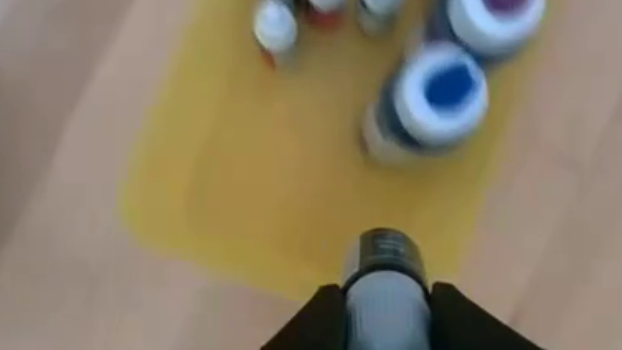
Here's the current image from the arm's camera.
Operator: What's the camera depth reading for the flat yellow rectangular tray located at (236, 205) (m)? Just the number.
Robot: 0.261
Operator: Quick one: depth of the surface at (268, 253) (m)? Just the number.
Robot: 0.259
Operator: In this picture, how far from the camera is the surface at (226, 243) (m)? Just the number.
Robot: 0.259
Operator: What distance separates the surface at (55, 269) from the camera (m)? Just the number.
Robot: 0.258
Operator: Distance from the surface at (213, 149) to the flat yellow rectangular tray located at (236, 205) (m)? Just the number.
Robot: 0.029
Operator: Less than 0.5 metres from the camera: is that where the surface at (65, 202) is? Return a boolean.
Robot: true
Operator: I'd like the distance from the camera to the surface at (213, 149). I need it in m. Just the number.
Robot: 0.262
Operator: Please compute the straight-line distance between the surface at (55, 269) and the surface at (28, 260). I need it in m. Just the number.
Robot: 0.013
